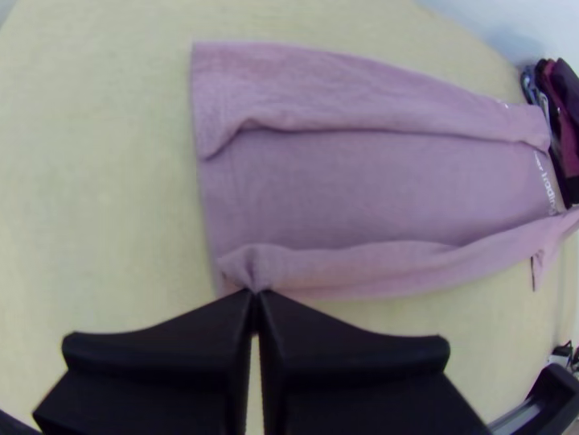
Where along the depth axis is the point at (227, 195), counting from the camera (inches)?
7.1 in.
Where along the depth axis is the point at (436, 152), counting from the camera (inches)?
9.7 in.
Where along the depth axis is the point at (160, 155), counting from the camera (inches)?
6.8 in.
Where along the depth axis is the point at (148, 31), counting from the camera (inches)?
7.1 in.
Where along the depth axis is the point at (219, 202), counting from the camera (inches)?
7.0 in.
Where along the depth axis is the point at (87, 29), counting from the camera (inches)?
6.4 in.
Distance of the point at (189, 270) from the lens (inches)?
6.6 in.
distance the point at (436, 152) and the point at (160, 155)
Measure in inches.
9.7 in.
